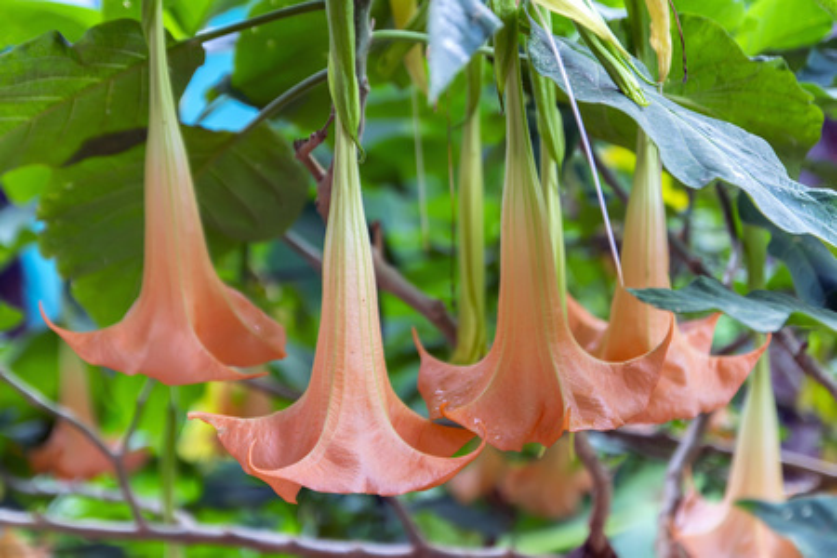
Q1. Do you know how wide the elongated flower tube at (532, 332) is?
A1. About 122 millimeters across.

